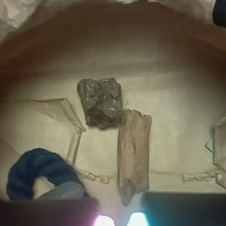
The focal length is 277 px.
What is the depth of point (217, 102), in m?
0.204
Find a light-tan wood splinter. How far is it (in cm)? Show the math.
Position in the image: (133, 151)
Edges: (131, 198), (135, 111)
Apparent size = √((135 - 131)² + (198 - 111)²) = 87 px
Physical size ≈ 6.4 cm
Distance = focal length × physical size / apparent size = 277 × 6.4 / 87 = 20.4 cm
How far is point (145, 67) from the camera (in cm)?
20.7
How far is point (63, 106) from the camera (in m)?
0.208
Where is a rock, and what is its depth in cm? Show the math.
Position in the image: (101, 101)
Edges: (98, 79), (102, 128)
Apparent size = √((102 - 98)² + (128 - 79)²) = 49 px
Physical size ≈ 3.7 cm
Distance = focal length × physical size / apparent size = 277 × 3.7 / 49 = 20.9 cm
